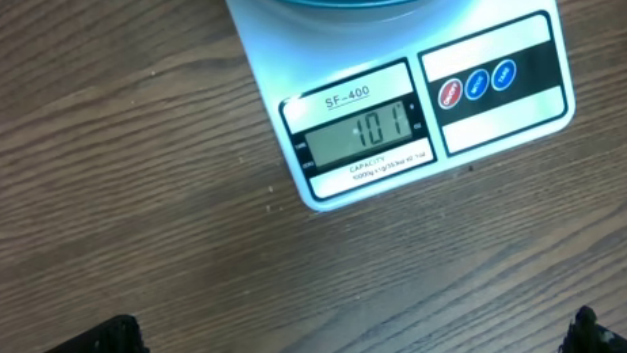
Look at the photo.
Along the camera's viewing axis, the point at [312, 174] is 23 centimeters out.
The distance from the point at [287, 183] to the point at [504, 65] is 13 centimeters.
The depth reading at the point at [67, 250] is 26 centimeters.
